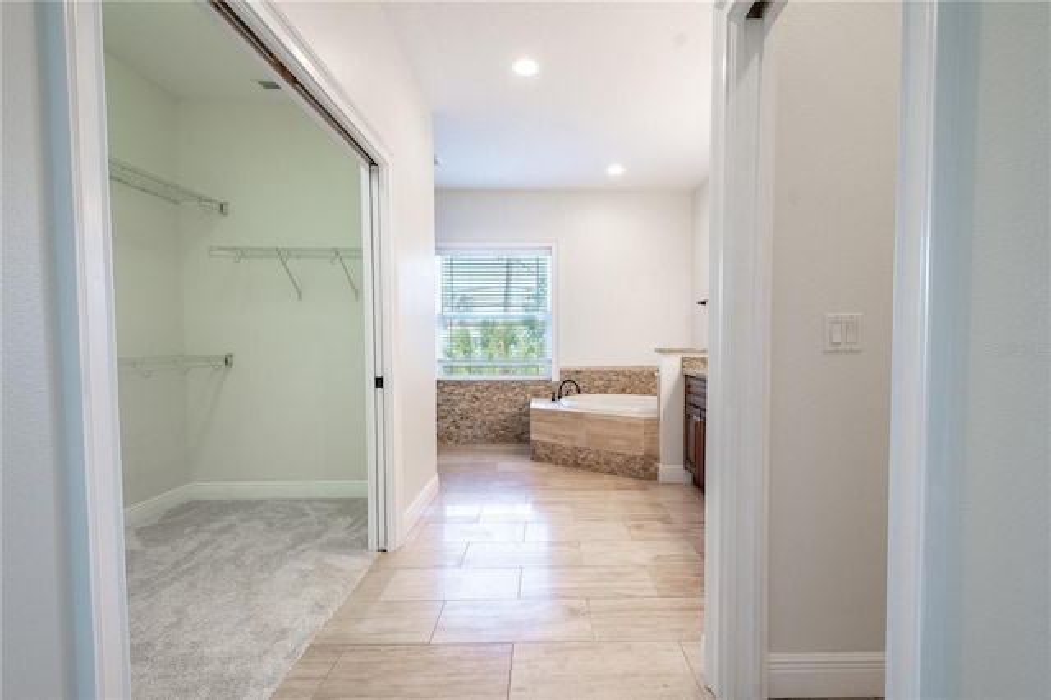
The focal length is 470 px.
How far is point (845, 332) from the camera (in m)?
1.440
